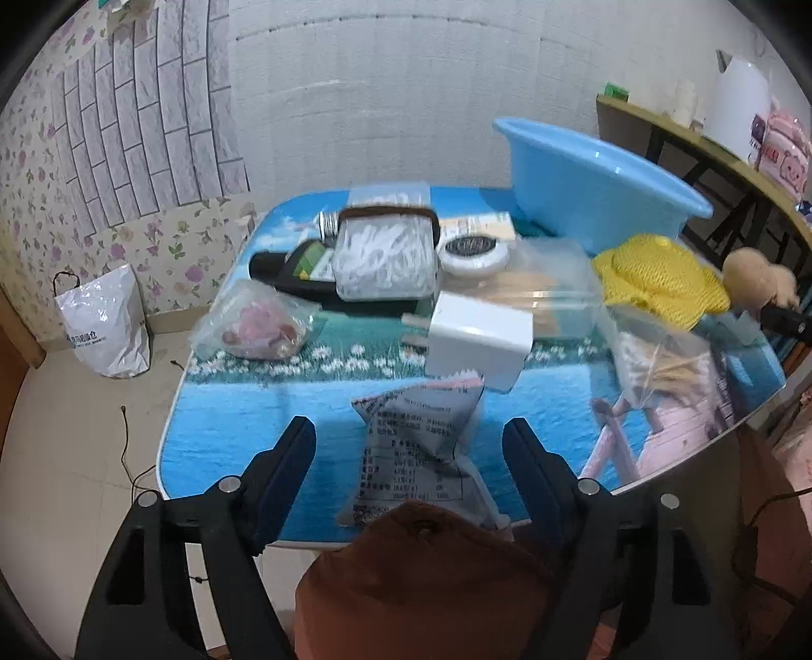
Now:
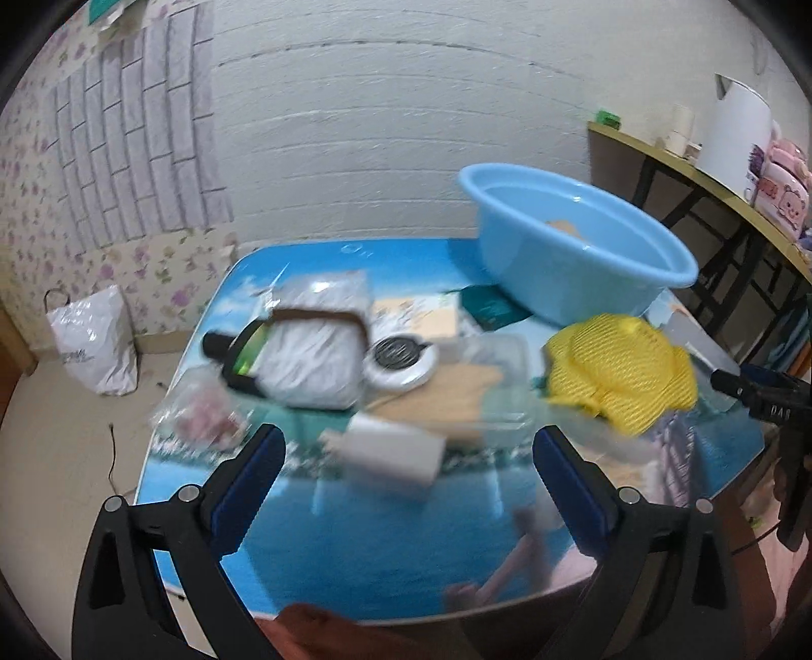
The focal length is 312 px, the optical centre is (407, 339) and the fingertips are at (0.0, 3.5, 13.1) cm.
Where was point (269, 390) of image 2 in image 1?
[341, 282]
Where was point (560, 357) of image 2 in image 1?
[605, 270]
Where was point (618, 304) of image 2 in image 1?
[646, 232]
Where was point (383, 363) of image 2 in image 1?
[459, 253]
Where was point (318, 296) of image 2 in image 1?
[387, 200]
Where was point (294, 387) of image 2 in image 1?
[373, 273]
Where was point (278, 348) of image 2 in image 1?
[348, 245]
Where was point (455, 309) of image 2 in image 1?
[511, 224]
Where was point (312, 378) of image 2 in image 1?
[391, 265]
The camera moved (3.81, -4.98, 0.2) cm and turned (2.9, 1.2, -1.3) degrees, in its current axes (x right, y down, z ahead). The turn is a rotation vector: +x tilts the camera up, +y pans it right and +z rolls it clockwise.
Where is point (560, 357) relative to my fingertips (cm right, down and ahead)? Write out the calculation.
Same point in image 1: (605, 270)
Lens distortion: too large to triangulate
Depth ~ 19.2 cm
Right of the camera ~ 10.3 cm
Down from the camera ~ 1.2 cm
From the fingertips = (right, down, depth) - fingertips = (10.3, 1.2, 19.2) - (0.0, 3.5, 13.1) = (10.3, -2.3, 6.1) cm
Would the fingertips close on that exact spot? no
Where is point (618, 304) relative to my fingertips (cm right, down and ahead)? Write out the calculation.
Same point in image 1: (646, 232)
Lens distortion: too large to triangulate
Depth ~ 20.5 cm
Right of the camera ~ 16.7 cm
Down from the camera ~ -2.8 cm
From the fingertips = (right, down, depth) - fingertips = (16.7, -2.8, 20.5) - (0.0, 3.5, 13.1) = (16.7, -6.3, 7.4) cm
Would the fingertips close on that exact spot? no
